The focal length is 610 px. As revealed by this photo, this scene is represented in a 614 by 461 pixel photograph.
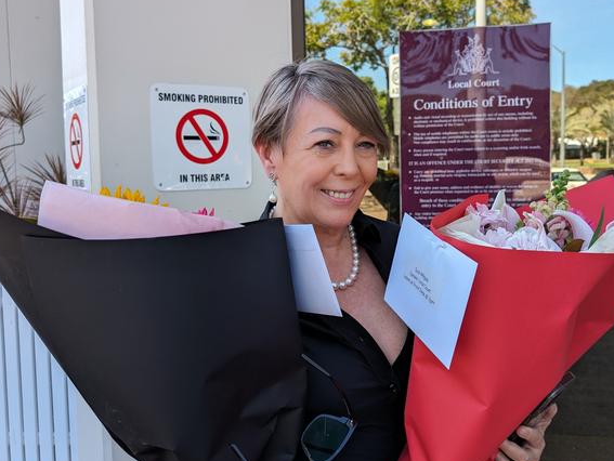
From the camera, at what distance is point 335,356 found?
133 cm

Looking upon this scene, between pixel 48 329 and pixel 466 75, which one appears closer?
pixel 48 329

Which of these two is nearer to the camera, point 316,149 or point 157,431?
point 157,431

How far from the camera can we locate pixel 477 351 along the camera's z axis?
1056 millimetres

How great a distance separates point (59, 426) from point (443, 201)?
282 cm

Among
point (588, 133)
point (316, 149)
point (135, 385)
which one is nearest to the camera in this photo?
point (135, 385)

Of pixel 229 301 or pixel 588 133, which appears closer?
pixel 229 301

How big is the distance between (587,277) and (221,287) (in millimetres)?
577

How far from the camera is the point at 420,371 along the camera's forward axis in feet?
3.86

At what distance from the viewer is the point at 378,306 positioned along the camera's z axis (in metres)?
1.52

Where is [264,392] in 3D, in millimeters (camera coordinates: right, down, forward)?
(-70, 268, 1016)

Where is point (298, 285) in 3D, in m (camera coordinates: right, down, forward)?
(-0.02, 0.10, 1.11)

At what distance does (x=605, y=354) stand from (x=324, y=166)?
111 inches

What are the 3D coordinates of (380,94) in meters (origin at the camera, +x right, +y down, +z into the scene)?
(0.44, -0.80, 3.63)

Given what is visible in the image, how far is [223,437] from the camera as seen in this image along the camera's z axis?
0.97 m

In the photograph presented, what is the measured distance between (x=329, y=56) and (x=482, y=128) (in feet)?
3.36

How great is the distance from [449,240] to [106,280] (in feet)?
1.88

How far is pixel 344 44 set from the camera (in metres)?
3.78

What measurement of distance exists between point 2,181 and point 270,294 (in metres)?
4.01

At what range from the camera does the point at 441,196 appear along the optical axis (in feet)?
11.9

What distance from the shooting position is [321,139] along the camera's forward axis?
1.38m

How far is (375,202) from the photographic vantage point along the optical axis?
12.1ft

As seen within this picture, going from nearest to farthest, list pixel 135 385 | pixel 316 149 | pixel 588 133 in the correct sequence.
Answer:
pixel 135 385 → pixel 316 149 → pixel 588 133
